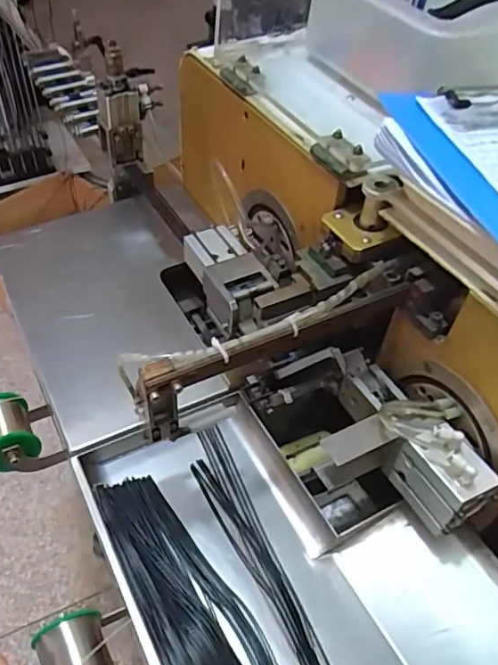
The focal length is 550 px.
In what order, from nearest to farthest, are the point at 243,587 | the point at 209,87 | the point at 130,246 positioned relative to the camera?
1. the point at 243,587
2. the point at 209,87
3. the point at 130,246

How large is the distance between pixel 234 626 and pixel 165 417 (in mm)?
191

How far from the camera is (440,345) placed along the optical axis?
47.4 centimetres

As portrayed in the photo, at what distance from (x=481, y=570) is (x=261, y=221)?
409 millimetres

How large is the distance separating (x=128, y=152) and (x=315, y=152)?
340 mm

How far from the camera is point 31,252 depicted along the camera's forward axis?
734 mm

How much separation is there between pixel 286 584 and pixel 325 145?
0.397m

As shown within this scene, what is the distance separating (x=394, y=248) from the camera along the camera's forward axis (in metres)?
0.507

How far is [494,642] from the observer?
1.470 ft

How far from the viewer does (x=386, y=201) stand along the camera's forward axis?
1.611ft

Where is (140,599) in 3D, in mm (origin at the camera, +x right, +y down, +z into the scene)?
(-92, 226, 442)

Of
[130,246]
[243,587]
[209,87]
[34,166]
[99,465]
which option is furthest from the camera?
[34,166]

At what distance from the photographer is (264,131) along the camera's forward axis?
2.120 feet

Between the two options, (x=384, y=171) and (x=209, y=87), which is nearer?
(x=384, y=171)

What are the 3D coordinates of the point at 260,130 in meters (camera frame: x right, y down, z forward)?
(0.009, -0.224, 0.646)

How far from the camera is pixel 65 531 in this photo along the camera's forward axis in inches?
51.09

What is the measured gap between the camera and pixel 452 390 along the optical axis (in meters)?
0.472

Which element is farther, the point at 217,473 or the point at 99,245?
the point at 99,245

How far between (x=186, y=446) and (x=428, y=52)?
428 mm

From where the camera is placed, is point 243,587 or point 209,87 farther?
point 209,87

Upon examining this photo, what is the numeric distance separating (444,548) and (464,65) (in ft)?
1.427

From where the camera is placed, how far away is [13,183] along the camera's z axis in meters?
2.102

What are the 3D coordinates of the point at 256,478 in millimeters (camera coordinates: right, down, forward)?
(6, 151, 560)
